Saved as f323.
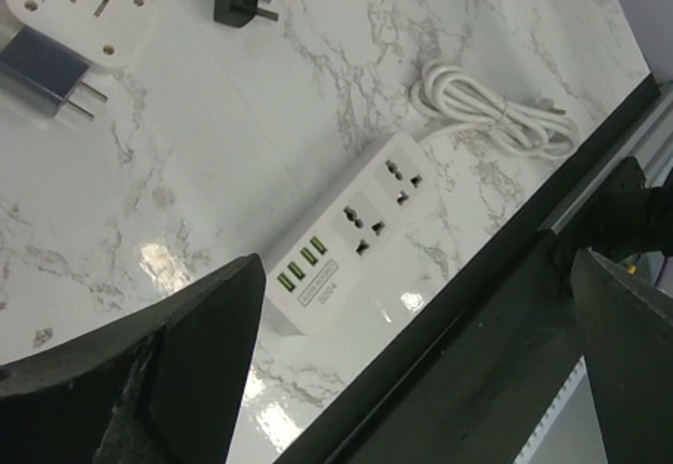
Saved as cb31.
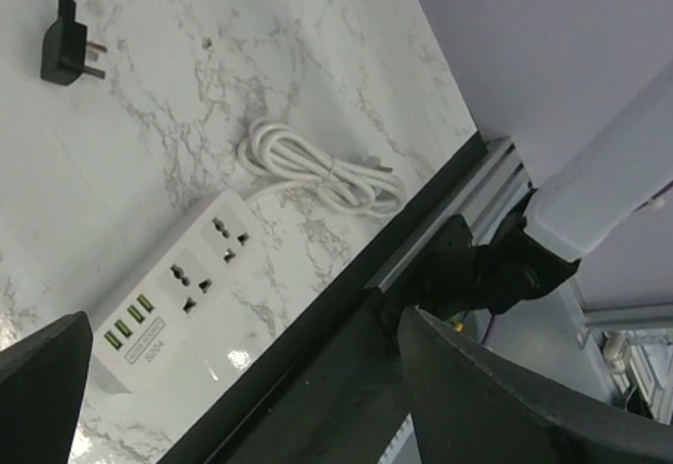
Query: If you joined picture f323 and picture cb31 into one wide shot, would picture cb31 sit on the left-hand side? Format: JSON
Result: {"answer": "no"}
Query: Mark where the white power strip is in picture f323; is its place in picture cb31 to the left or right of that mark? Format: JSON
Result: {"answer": "left"}
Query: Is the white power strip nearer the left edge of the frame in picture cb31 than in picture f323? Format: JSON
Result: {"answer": "yes"}
